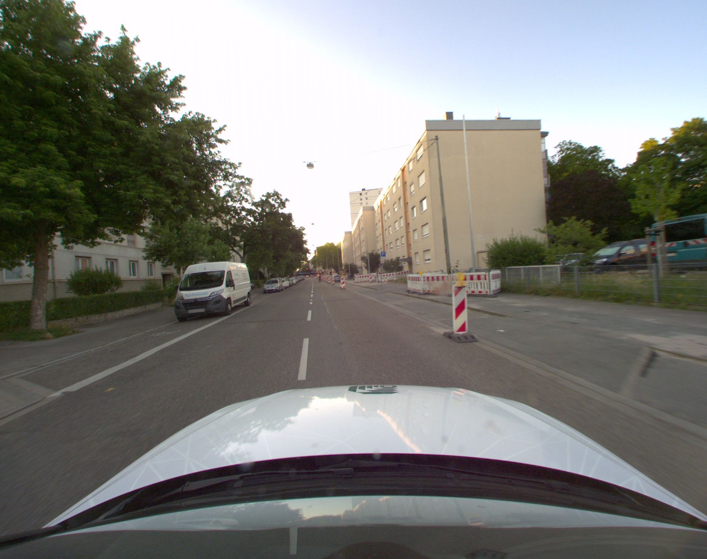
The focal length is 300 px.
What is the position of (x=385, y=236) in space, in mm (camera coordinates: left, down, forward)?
(-6103, -7916, 55184)

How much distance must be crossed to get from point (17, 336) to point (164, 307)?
9.73 meters

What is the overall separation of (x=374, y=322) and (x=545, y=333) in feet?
15.4

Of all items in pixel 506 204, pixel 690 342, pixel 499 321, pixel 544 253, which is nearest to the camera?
pixel 690 342

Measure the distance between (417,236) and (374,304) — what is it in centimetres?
2301

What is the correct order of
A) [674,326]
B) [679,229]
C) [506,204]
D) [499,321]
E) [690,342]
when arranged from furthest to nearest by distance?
[506,204]
[679,229]
[499,321]
[674,326]
[690,342]

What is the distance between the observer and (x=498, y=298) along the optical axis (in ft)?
40.4

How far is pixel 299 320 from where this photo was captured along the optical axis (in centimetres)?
1046

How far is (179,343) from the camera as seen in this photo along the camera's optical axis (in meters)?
7.71

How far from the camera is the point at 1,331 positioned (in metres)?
10.2

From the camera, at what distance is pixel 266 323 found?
1028cm

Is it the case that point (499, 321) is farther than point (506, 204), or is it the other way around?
point (506, 204)

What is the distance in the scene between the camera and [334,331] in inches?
326

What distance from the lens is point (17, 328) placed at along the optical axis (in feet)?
35.7

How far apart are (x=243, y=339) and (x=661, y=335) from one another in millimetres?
8740

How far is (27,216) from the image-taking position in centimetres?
826

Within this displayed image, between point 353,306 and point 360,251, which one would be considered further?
point 360,251

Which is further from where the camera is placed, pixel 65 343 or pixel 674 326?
pixel 65 343

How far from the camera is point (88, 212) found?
29.9ft

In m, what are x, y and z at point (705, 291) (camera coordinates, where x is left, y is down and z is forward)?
(-9.10, 0.32, 7.24)

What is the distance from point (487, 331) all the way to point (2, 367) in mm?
10555

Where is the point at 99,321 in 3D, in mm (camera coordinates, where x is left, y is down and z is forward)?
(11614, 1891, 14446)

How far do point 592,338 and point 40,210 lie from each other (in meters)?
13.6
